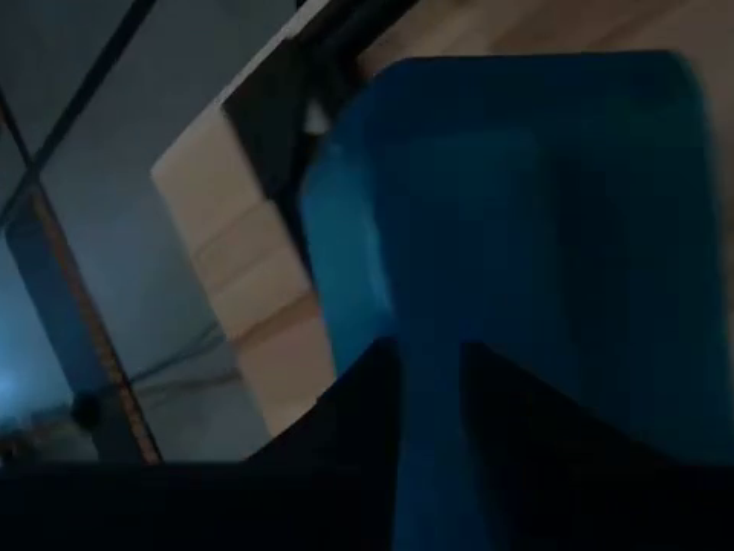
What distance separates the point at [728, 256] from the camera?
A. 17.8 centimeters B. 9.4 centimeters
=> A. 17.8 centimeters
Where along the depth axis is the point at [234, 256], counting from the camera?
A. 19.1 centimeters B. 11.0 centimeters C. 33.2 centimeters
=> C. 33.2 centimeters
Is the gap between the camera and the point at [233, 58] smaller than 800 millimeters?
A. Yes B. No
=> B. No
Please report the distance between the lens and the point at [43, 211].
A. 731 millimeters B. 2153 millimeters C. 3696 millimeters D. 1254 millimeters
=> B. 2153 millimeters
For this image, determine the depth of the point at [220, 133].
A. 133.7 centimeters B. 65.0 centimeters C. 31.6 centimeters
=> C. 31.6 centimeters
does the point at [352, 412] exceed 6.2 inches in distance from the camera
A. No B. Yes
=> A. No
